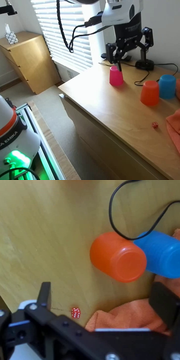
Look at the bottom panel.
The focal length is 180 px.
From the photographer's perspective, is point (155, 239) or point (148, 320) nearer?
point (155, 239)

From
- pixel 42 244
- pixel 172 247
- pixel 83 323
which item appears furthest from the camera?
pixel 83 323

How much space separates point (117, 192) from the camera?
12.82 inches

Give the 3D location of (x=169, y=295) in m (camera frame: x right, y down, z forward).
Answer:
(0.056, 0.018, 0.141)

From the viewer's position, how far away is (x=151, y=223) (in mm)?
362

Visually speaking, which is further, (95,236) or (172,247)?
(95,236)

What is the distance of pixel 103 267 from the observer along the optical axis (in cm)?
30.5

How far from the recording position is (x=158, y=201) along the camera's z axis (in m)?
0.352

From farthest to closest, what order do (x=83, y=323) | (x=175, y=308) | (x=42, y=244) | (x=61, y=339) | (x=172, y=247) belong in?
(x=83, y=323) → (x=42, y=244) → (x=172, y=247) → (x=175, y=308) → (x=61, y=339)

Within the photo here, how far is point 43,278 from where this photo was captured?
1.112 feet

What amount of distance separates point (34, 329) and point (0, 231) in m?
0.239

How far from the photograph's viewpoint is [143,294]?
0.411 meters

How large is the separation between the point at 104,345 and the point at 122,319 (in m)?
0.309

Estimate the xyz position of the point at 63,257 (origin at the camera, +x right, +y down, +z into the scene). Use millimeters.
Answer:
(-49, -24, 336)

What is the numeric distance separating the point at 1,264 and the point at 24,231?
73 millimetres

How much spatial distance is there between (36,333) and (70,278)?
24.2 centimetres

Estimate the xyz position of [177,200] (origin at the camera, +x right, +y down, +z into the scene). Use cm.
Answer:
(15.8, -12.7, 36.1)

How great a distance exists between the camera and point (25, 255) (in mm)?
317

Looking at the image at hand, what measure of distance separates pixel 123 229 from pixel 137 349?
0.946ft

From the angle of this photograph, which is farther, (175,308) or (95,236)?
(95,236)

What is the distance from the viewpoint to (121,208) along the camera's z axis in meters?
0.337

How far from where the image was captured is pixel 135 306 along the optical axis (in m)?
0.395

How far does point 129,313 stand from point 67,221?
8.62 inches
